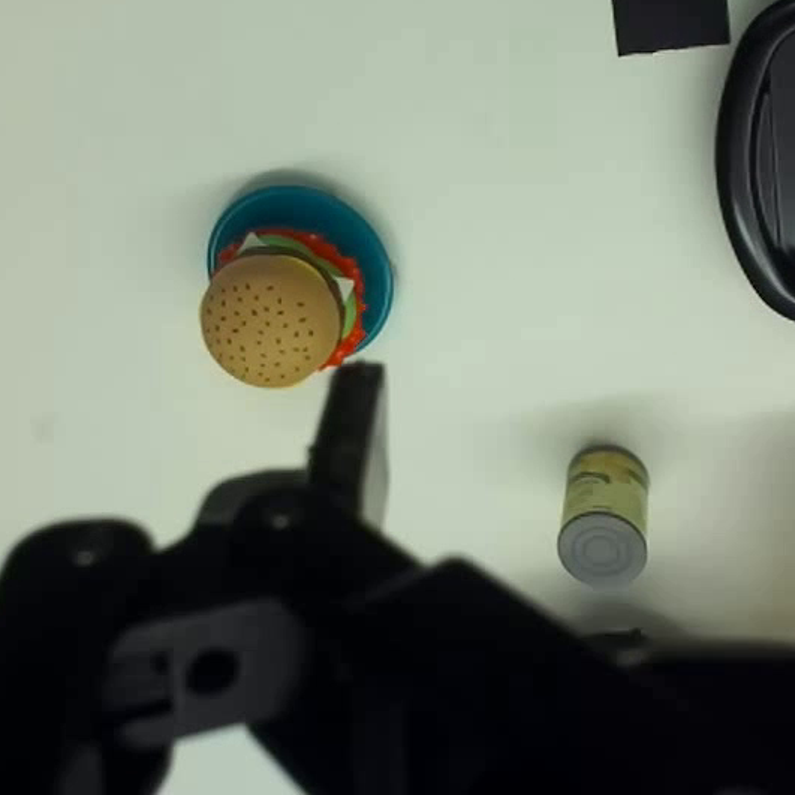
estimated width of the can at (604, 508)	40 millimeters
the can at (604, 508) length estimate	71 millimeters
